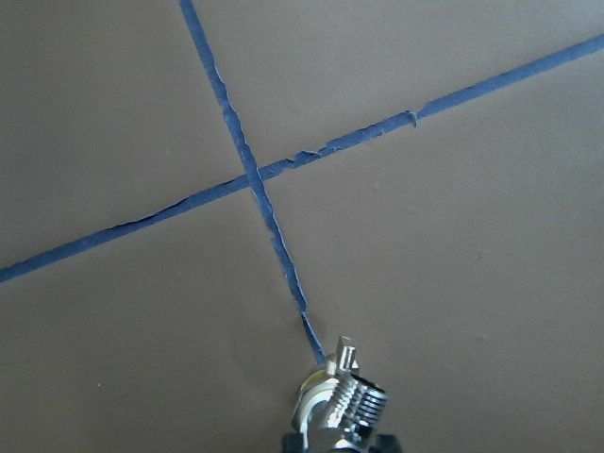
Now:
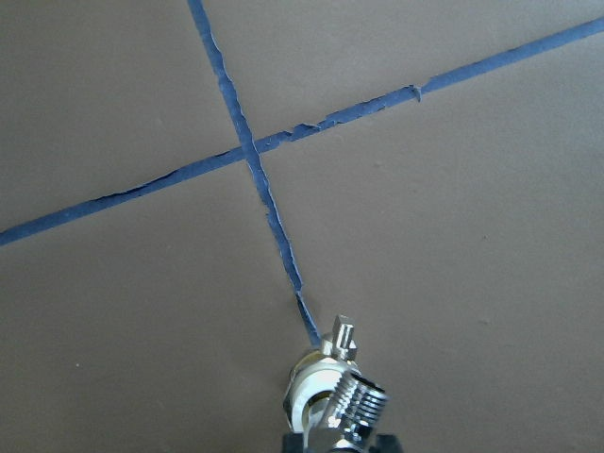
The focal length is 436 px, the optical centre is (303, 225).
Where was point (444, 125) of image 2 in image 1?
[439, 148]
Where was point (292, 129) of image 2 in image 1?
[293, 157]
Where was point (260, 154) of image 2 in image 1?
[265, 181]
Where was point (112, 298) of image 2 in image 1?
[129, 322]
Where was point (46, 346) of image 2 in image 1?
[69, 368]
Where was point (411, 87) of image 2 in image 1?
[408, 112]
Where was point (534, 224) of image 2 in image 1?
[528, 242]
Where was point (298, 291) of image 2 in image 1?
[303, 311]
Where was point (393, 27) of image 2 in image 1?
[388, 55]
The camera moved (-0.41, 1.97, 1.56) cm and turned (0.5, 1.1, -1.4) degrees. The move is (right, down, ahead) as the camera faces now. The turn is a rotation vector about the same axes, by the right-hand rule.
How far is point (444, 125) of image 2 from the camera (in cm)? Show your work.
Same point in image 1: (439, 148)
Lens distortion: small
Without the rotation = (439, 148) rotated by (-0.5, -1.1, 1.4) degrees = (431, 156)
Parallax in y = 156 - 125 = 31 px
Pixels from centre = 156 - 225 = -69 px
Depth = (focal length × move down - pixels from centre × move ahead) / parallax = (436 × 1.97 - (-69) × 1.56) / 31 = (858.92 - (-107.64)) / 31 = 966.56 / 31 = 31.2 cm
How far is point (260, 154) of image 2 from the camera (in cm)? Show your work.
Same point in image 1: (265, 181)
Lens distortion: small
Without the rotation = (265, 181) rotated by (-0.5, -1.1, 1.4) degrees = (258, 184)
Parallax in y = 184 - 154 = 30 px
Pixels from centre = 184 - 225 = -41 px
Depth = (focal length × move down - pixels from centre × move ahead) / parallax = (436 × 1.97 - (-41) × 1.56) / 30 = (858.92 - (-63.96)) / 30 = 922.88 / 30 = 30.8 cm
